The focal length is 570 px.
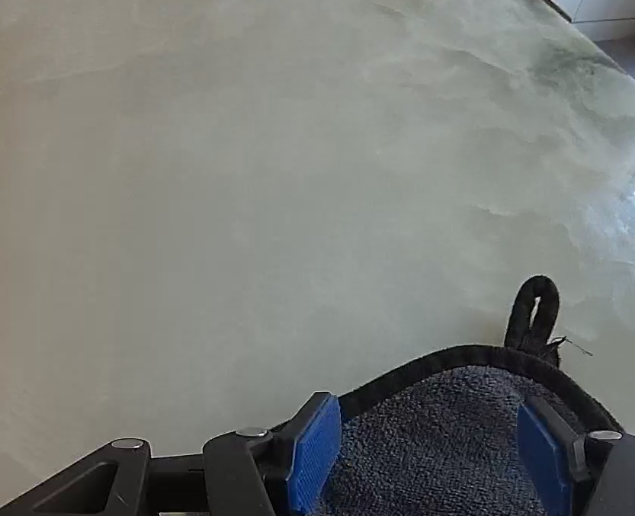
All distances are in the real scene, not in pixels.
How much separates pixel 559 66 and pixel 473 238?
183 millimetres

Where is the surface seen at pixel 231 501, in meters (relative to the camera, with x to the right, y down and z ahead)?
(-0.014, 0.035, 0.077)

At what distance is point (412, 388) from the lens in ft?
0.601

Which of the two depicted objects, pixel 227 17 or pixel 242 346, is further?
pixel 227 17

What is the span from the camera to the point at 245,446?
95 mm

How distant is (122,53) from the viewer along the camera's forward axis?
0.328 metres

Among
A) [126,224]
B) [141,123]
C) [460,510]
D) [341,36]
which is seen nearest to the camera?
[460,510]

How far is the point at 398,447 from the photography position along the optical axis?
170 mm

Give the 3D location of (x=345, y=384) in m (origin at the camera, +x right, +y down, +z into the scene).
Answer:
(0.010, 0.048, 0.212)

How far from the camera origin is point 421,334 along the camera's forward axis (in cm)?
22.6

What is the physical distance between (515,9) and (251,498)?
42.6 cm

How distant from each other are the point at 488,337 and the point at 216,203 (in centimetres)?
13.6

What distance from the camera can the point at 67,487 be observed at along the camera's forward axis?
8.0cm

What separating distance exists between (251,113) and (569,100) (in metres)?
0.201

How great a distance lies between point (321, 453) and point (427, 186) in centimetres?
18.9

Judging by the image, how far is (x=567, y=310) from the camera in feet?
0.774

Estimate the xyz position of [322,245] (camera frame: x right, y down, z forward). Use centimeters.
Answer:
(0.2, -0.6, 25.0)

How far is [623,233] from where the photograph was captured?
266mm

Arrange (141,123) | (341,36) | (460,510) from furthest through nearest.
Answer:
(341,36)
(141,123)
(460,510)

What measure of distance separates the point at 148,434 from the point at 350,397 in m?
0.078

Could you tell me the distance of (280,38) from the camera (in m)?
0.344

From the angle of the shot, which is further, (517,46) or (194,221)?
(517,46)

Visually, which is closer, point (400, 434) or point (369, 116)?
point (400, 434)
